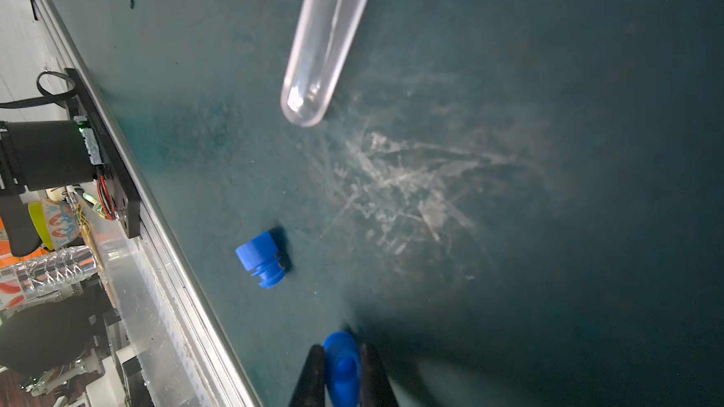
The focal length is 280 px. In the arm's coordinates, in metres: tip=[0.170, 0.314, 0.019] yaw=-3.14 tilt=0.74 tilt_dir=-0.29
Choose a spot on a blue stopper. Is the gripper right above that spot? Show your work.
Blue stopper: pixel (344, 386)
Spot straight below the gripper: (339, 362)
Offset right in the image ≈ 0.008 m
Offset up in the image ≈ 0.002 m
Image right, in the arm's axes = (cos(yaw), sin(yaw)) = (cos(-3.14), sin(-3.14)) = (-1.000, -0.002)
Image up, in the arm's axes = (-sin(yaw), cos(yaw)) = (0.002, -1.000)
Move = offset right · image right + offset up · image up = 0.008 · (-1.000, -0.002) + 0.002 · (0.002, -1.000) = (-0.008, -0.002) m
Goal = tip + move = (0.170, 0.314) + (-0.008, -0.002) = (0.162, 0.312) m
Distance to move = √((-0.008)² + (-0.002)²) = 0.008 m
Lined up (within 0.02 m)? 0.008 < 0.02, so yes
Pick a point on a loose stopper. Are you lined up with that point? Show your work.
Loose stopper: pixel (260, 263)
Spot straight below the gripper: (339, 362)
Offset right in the image ≈ -0.040 m
Offset up in the image ≈ 0.022 m
Image right, in the arm's axes = (cos(yaw), sin(yaw)) = (cos(-3.14), sin(-3.14)) = (-1.000, -0.002)
Image up, in the arm's axes = (-sin(yaw), cos(yaw)) = (0.002, -1.000)
Move = offset right · image right + offset up · image up = -0.040 · (-1.000, -0.002) + 0.022 · (0.002, -1.000) = (0.040, -0.022) m
Goal = tip + move = (0.170, 0.314) + (0.040, -0.022) = (0.210, 0.292) m
Distance to move = √(0.040² + (-0.022)²) = 0.046 m
Lined up (within 0.02 m)? 0.046 ≥ 0.02, so no
